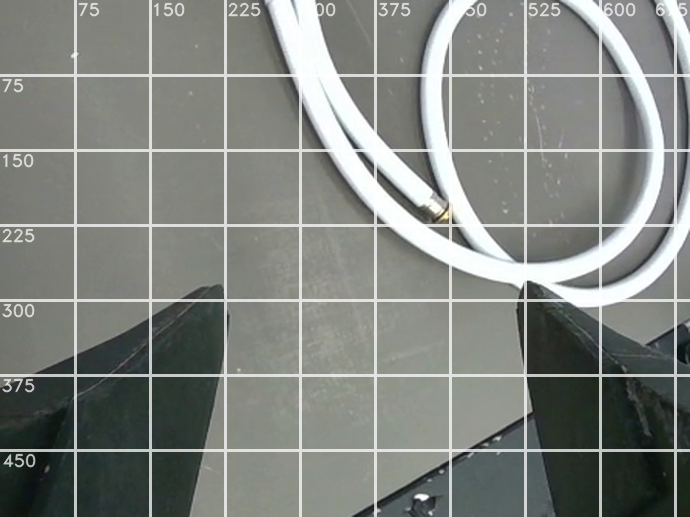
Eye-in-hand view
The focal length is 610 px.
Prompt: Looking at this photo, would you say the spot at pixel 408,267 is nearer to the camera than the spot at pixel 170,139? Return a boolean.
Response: false

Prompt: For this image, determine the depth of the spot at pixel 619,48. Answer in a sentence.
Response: Relative to the camera, the spot at pixel 619,48 sits at a depth of 18.2 inches.

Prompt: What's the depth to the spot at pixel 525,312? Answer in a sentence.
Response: From the viewpoint of this photo, the spot at pixel 525,312 is 5.6 inches away.

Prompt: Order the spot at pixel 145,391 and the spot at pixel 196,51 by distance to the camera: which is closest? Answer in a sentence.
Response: Of the spot at pixel 145,391 and the spot at pixel 196,51, the one in front from the camera's view is the spot at pixel 145,391.

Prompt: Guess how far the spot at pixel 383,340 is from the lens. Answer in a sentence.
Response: The distance from the camera to the spot at pixel 383,340 is 14.5 inches.

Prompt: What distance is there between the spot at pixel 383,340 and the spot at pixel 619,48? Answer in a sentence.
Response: Taking depth into account, the spot at pixel 383,340 and the spot at pixel 619,48 are 12.1 inches apart.

